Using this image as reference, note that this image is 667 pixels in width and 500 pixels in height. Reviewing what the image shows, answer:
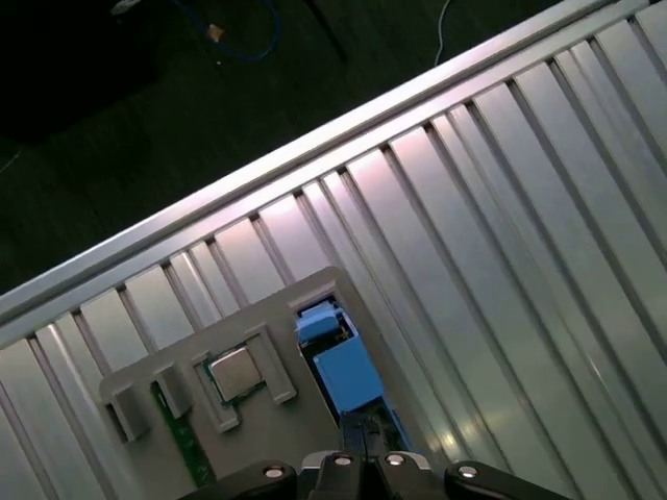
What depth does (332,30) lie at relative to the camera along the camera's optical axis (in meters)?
1.19

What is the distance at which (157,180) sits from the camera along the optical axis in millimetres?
1151

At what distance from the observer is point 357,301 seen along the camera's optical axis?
12.59 inches

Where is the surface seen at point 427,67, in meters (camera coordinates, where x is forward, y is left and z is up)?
(1.185, -0.272, 0.543)

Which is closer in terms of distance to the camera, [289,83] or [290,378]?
[290,378]

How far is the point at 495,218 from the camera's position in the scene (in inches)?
13.04

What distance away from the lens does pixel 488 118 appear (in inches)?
13.27

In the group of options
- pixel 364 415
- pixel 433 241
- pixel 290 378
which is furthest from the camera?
pixel 433 241

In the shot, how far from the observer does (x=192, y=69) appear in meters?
1.18

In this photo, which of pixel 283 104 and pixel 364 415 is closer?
pixel 364 415

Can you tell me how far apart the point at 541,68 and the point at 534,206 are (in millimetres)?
117

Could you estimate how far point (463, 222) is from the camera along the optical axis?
0.33 metres

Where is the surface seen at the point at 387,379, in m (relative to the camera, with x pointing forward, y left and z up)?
(0.314, -0.041, -0.095)

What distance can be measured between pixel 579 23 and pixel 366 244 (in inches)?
10.24

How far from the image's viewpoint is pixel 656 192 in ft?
1.09

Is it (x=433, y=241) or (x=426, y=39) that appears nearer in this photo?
(x=433, y=241)

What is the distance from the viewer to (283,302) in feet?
1.04

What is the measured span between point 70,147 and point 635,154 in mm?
1311

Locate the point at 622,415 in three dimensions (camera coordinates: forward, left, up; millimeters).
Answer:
(321, -228, -126)

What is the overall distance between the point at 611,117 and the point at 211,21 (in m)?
1.18

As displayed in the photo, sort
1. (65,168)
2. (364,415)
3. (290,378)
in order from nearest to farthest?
(364,415) → (290,378) → (65,168)

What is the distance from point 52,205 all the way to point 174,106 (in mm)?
441

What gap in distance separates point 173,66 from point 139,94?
12.7cm
